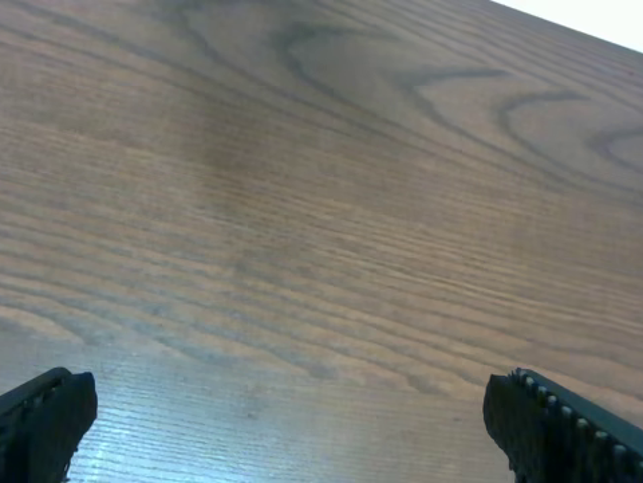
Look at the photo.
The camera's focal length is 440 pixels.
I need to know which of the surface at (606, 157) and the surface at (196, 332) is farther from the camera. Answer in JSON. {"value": "surface at (606, 157)"}
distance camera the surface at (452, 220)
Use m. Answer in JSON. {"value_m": 0.372}
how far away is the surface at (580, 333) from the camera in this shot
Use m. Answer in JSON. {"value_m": 0.396}
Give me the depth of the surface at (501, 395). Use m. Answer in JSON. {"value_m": 0.092}
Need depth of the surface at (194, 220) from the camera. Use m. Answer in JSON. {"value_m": 0.315}
